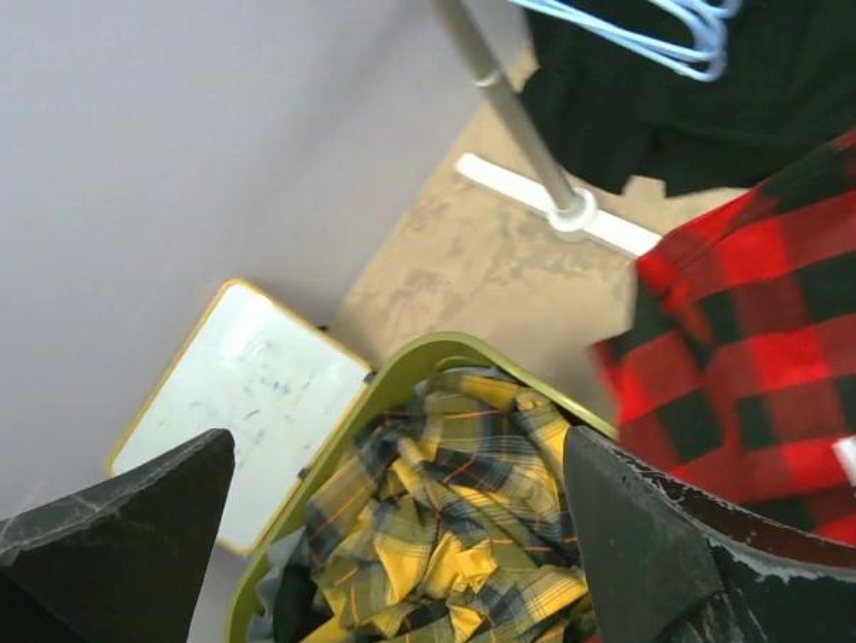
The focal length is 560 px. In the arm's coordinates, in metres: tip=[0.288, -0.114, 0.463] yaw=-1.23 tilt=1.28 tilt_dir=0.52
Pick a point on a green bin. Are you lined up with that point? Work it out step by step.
Green bin: pixel (438, 352)
Where the gripper would land if lowered straight down: (663, 539)
Offset right in the image ≈ -0.146 m
Offset up in the image ≈ 0.159 m
Image right, in the arm's axes = (cos(yaw), sin(yaw)) = (cos(-1.23), sin(-1.23)) = (0.334, -0.942)
Image up, in the arm's axes = (-sin(yaw), cos(yaw)) = (0.942, 0.334)
Move = offset right × image right + offset up × image up = -0.146 × (0.334, -0.942) + 0.159 × (0.942, 0.334) = (0.101, 0.191) m
New position = tip + move = (0.288, -0.114) + (0.101, 0.191) = (0.389, 0.077) m
Distance to move = √(0.101² + 0.191²) = 0.216 m
Lined up (within 0.02 m)? 0.216 ≥ 0.02, so no
